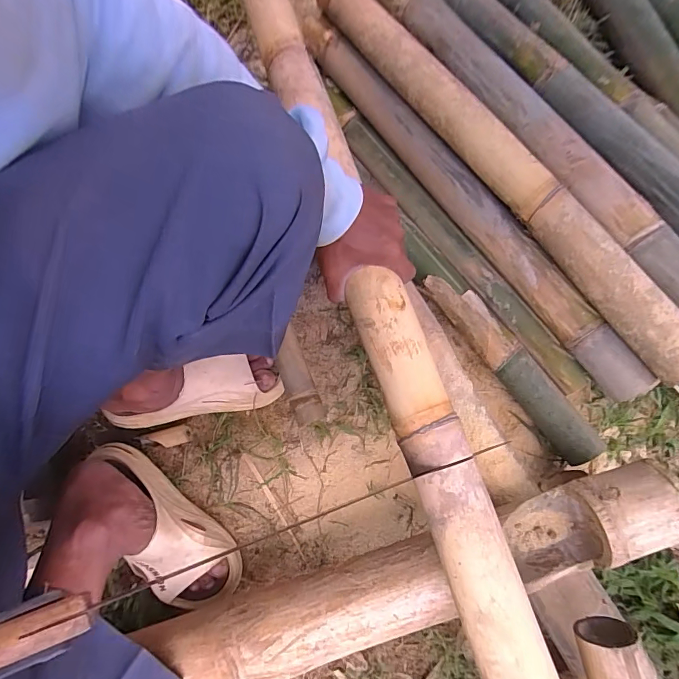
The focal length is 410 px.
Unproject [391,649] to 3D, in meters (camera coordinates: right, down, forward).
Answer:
(0.072, 0.434, 0.525)

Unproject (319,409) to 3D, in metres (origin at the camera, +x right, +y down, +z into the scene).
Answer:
(-0.023, 0.085, 0.462)

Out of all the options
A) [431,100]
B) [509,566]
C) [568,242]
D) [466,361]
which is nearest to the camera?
[509,566]

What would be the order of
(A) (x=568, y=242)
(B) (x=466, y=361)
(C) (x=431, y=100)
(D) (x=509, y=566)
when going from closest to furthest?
1. (D) (x=509, y=566)
2. (A) (x=568, y=242)
3. (C) (x=431, y=100)
4. (B) (x=466, y=361)

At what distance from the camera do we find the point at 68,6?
235 millimetres

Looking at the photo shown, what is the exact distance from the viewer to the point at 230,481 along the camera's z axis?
1.899 feet

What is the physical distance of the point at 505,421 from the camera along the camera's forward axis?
1.921ft

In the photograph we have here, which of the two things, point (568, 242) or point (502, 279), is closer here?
point (568, 242)

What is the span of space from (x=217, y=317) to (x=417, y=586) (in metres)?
0.339

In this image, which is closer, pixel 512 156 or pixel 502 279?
pixel 512 156

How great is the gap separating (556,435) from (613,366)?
0.113 m

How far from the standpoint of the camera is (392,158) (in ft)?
2.062

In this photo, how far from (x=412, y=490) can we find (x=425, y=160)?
0.459 m

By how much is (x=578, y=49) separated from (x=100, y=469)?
82.6 centimetres

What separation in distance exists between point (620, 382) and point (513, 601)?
0.975ft

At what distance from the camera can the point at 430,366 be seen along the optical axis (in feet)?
1.315

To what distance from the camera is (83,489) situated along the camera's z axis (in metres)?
0.453

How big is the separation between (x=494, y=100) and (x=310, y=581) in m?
0.627

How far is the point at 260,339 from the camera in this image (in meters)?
0.420

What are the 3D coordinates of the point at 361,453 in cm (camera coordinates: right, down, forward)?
(3.2, 17.1, 58.0)

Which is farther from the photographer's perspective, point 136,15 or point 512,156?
point 512,156

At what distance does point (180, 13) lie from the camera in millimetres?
293

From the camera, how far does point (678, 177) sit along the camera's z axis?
1.646 feet
